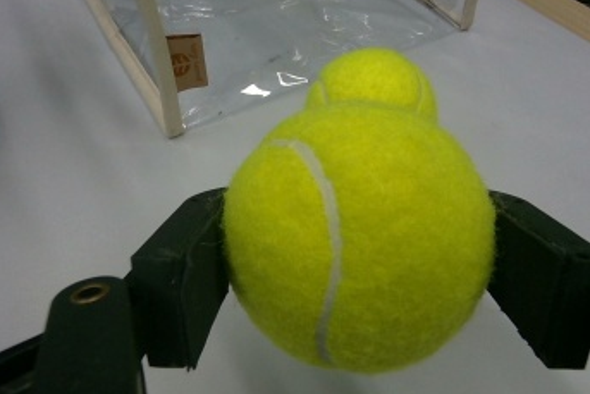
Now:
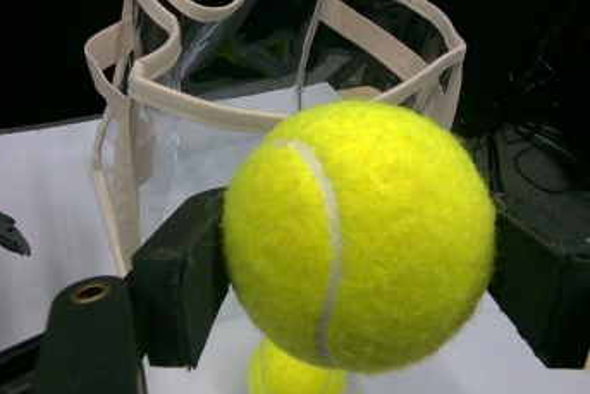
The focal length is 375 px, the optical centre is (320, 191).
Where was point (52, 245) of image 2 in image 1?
[39, 49]
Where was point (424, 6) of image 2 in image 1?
out of view
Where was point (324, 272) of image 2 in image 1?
moved
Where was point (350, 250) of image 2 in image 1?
moved
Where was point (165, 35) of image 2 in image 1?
out of view
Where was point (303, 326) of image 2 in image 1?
on the gripper
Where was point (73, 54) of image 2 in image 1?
out of view
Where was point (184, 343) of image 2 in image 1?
on the gripper
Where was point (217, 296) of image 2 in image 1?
on the gripper
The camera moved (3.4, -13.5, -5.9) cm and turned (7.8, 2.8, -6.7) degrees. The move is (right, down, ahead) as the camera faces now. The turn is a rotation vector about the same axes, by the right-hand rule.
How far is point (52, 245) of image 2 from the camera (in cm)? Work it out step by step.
Same point in image 1: (39, 49)
Lens distortion: small
With the camera's turn undone = (39, 49) rotated by (-7.8, -2.8, 6.7) degrees = (39, 69)
Shift in y = 69 − 245 = -176 px
Pixels from centre = 69 − 191 = -122 px
Depth = (focal length × move down − pixels from centre × move ahead) ÷ shift = (375 × (-13.5) − (-122) × (-5.9)) ÷ (-176) = (-5062.5 − 719.8) ÷ (-176) = -5782.3 ÷ (-176) = 32.9 cm
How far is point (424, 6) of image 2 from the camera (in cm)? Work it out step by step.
Same point in image 1: out of view, so can't triangulate
Estimated depth ≈ 30.9 cm
